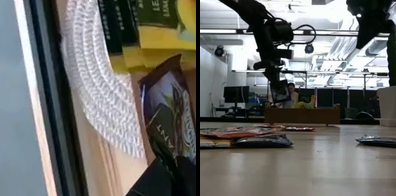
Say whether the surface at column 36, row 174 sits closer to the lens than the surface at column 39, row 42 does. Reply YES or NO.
NO
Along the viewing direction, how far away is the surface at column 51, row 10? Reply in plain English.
By my estimate, the surface at column 51, row 10 is 10 in from the camera.
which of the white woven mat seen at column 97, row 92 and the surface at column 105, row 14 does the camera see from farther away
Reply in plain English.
Comparing the surface at column 105, row 14 and the white woven mat seen at column 97, row 92, the more distant object is the white woven mat seen at column 97, row 92.
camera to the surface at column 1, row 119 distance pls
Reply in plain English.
Seen from the camera, the surface at column 1, row 119 lies at a depth of 57 in.
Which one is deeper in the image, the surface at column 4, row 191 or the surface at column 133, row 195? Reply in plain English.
Given the surface at column 133, row 195 and the surface at column 4, row 191, the farther one from the lens is the surface at column 4, row 191.
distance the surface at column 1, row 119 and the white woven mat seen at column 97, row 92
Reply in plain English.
The 3D distance between the surface at column 1, row 119 and the white woven mat seen at column 97, row 92 comes to 50 in.
